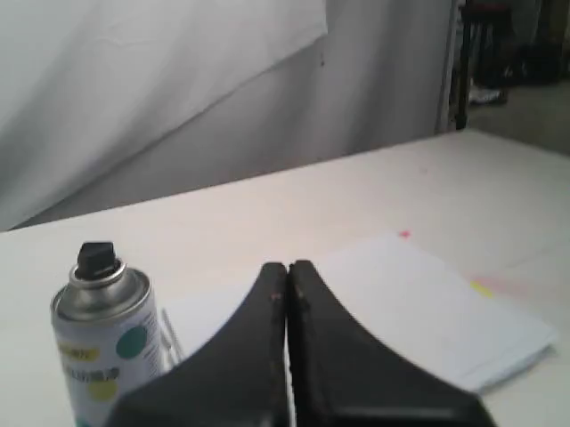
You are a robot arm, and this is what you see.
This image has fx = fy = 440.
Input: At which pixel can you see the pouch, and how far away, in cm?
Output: No pouch in view.
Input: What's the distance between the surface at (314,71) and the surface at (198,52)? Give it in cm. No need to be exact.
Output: 31
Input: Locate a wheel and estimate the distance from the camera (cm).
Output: Can't see any wheel.
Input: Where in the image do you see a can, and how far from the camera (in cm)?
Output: (102,342), 26cm
